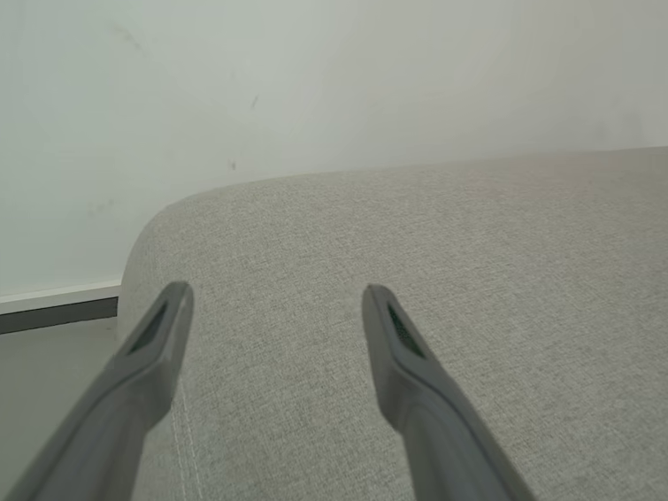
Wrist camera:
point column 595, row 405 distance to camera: 209 mm
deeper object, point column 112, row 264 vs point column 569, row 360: Point column 112, row 264
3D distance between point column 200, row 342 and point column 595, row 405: 205 mm
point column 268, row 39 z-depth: 559 mm
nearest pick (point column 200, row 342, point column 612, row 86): Point column 200, row 342
